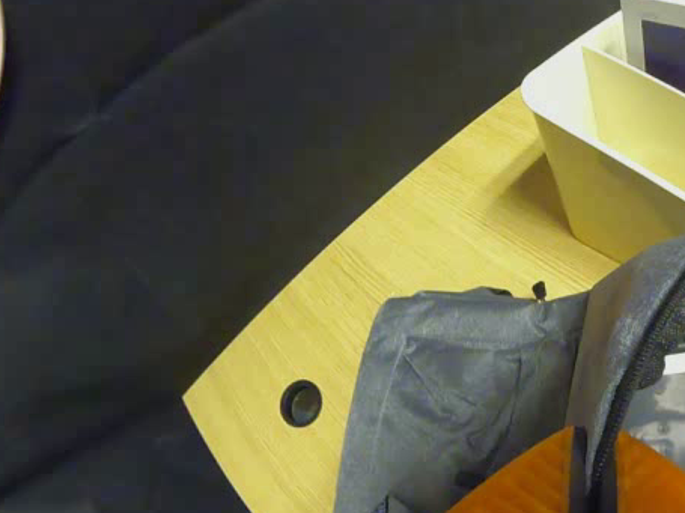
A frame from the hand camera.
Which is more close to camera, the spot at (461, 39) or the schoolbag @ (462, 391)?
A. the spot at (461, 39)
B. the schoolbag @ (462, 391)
B.
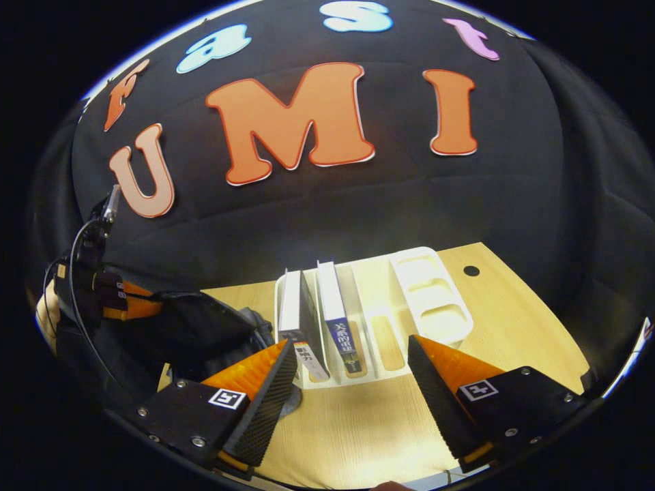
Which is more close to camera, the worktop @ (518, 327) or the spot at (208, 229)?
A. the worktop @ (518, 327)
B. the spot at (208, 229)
A.
